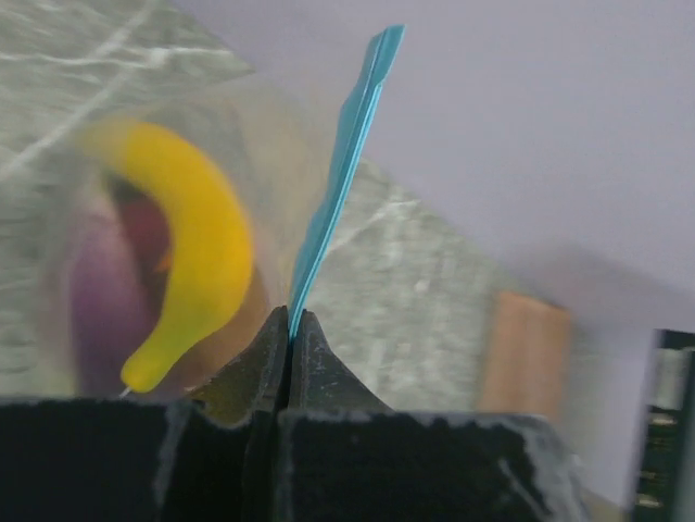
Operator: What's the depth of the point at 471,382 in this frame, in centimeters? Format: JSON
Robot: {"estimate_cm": 64.8}
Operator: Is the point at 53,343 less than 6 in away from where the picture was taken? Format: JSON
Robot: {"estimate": false}
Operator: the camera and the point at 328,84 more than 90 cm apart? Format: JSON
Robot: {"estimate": false}
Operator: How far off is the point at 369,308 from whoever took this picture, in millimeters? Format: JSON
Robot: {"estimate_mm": 512}
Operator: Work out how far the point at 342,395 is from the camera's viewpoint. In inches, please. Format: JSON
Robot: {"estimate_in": 3.2}
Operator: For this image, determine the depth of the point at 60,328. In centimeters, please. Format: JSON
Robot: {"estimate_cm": 30.6}
